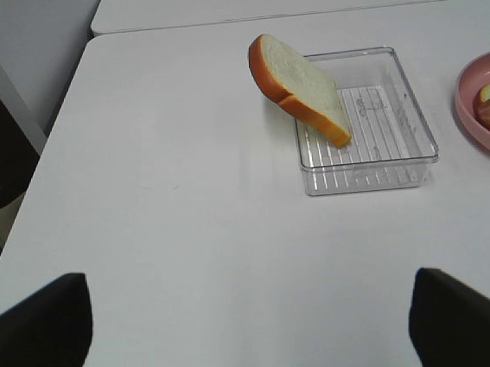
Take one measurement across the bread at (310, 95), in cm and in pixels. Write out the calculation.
Actual size ≈ 13.9 cm
Opposite edges: (249, 51), (349, 123)
Size in pixels = √((349 - 249)² + (123 - 51)²) = 123 px
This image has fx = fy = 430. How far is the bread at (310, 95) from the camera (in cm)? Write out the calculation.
Distance = focal length · actual size / size in pixels = 430 · 13.9 / 123 = 48.6 cm
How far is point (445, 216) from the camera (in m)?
0.418
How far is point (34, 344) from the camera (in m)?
0.091
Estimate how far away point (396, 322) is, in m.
0.354
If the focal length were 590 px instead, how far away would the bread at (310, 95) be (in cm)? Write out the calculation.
Distance = focal length · actual size / size in pixels = 590 · 13.9 / 123 = 66.7 cm
